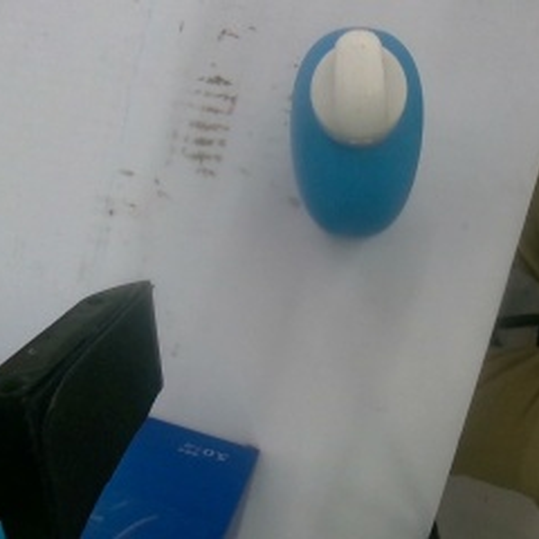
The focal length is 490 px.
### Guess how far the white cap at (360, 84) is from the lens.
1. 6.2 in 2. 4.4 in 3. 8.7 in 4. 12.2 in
1.

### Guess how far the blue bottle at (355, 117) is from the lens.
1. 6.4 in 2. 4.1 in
1.

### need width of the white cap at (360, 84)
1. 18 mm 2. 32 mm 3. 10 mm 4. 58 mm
2.

